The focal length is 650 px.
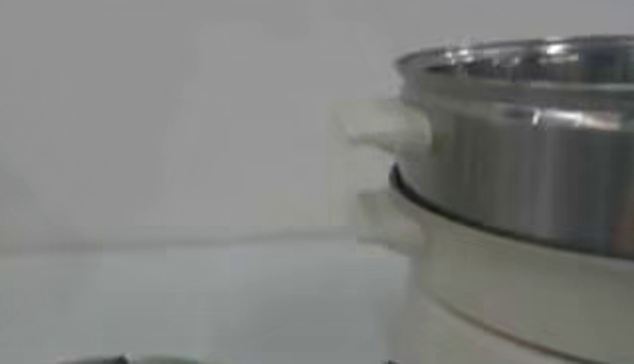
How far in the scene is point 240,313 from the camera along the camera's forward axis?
1.874 feet

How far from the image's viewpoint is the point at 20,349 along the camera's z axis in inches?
20.70

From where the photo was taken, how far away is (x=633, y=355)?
1.040 ft

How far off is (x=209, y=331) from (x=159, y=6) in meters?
0.344

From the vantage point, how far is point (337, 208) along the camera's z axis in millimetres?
751

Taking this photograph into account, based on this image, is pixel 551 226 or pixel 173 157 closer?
pixel 551 226

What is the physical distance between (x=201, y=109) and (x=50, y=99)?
16.4 centimetres

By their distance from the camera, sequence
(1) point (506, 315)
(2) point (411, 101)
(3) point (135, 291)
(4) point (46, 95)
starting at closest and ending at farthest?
(1) point (506, 315)
(2) point (411, 101)
(3) point (135, 291)
(4) point (46, 95)

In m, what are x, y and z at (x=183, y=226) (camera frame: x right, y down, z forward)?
(-0.153, 0.051, 0.730)

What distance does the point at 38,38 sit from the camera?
66.5 cm

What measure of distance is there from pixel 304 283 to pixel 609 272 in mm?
347

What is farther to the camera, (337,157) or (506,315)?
(337,157)

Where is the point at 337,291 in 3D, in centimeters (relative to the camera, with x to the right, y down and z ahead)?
(1.8, 10.2, 60.7)

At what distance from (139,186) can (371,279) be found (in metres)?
0.278

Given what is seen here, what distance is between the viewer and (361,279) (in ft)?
2.061

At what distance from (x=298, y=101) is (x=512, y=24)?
233 mm

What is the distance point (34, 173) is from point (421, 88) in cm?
49.3

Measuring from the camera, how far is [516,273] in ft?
1.120

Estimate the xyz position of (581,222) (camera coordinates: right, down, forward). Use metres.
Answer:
(0.121, 0.019, 0.317)

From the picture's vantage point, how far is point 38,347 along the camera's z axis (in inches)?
20.82

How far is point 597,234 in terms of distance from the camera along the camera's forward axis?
1.033 feet

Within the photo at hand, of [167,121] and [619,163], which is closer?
[619,163]

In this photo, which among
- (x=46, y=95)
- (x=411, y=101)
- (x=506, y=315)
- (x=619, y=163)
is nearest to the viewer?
(x=619, y=163)
